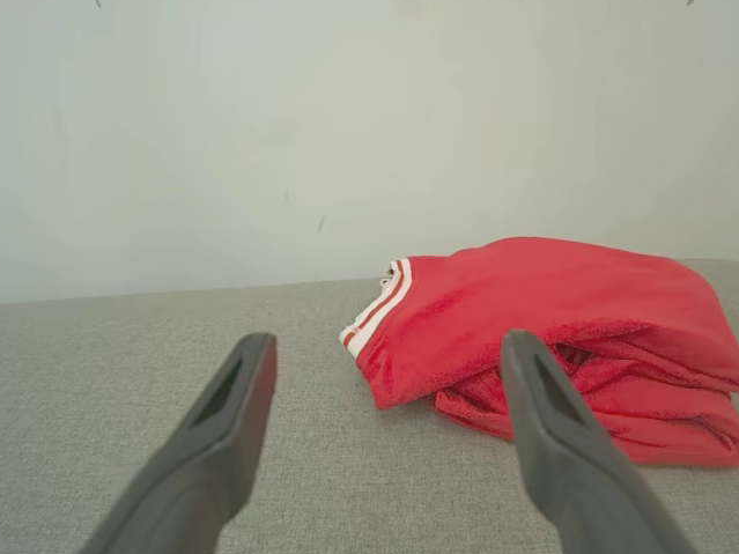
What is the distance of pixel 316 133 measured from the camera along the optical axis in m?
0.59

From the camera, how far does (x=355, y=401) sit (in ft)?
1.07

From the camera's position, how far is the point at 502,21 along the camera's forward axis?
53.1 centimetres

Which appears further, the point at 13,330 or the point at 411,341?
the point at 13,330

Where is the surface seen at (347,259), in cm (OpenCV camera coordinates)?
(-2.6, -1.8, 65.1)

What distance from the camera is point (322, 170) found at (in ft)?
2.00

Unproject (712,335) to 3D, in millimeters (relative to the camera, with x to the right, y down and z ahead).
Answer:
(178, 31, 285)

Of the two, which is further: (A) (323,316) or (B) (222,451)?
(A) (323,316)

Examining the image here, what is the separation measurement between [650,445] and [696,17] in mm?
444

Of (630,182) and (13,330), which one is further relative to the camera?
(630,182)

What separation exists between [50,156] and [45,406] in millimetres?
368

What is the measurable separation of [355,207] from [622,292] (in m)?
0.36

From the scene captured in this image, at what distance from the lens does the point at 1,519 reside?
281 millimetres

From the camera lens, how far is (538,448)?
79 millimetres

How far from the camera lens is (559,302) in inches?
11.68

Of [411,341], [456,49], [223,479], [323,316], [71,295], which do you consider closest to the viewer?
[223,479]

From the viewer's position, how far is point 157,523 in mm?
73

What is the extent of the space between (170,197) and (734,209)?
60.9cm

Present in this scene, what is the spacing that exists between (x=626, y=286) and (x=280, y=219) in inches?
16.02

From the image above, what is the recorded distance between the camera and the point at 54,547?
0.27 metres

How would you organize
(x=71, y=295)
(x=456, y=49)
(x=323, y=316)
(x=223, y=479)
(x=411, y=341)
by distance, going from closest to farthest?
(x=223, y=479) → (x=411, y=341) → (x=323, y=316) → (x=456, y=49) → (x=71, y=295)

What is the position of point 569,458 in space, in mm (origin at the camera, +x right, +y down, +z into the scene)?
(26, 24, 73)

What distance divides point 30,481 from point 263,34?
0.43 metres
